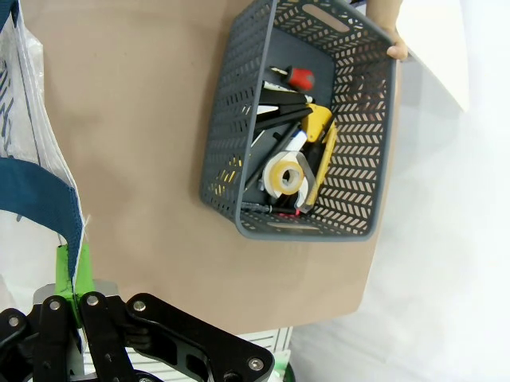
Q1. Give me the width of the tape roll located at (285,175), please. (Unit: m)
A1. 0.046m

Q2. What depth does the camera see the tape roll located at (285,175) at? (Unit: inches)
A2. 15.1in

